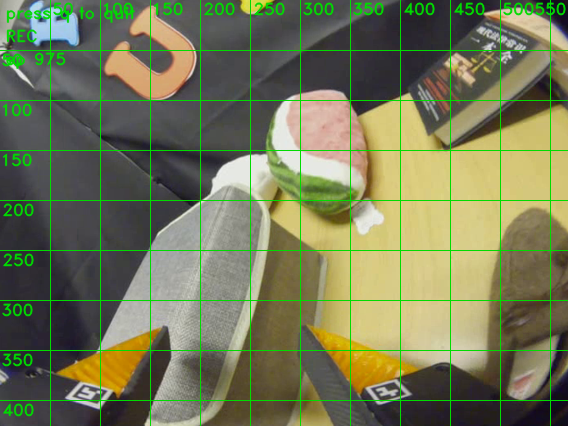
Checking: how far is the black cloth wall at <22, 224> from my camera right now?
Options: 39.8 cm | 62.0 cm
62.0 cm
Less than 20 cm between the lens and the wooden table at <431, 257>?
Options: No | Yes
No
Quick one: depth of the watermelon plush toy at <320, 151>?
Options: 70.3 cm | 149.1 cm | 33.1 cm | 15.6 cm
33.1 cm
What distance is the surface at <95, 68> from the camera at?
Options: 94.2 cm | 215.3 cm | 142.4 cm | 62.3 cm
62.3 cm
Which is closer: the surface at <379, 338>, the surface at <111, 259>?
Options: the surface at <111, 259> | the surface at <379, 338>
the surface at <379, 338>
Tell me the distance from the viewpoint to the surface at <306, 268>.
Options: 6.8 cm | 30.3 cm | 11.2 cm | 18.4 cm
30.3 cm
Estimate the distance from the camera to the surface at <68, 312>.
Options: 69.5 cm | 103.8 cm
69.5 cm
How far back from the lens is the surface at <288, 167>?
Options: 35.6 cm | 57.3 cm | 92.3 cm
35.6 cm
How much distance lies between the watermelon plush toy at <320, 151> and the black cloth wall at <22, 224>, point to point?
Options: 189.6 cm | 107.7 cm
107.7 cm
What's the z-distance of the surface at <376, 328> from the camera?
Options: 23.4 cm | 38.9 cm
23.4 cm
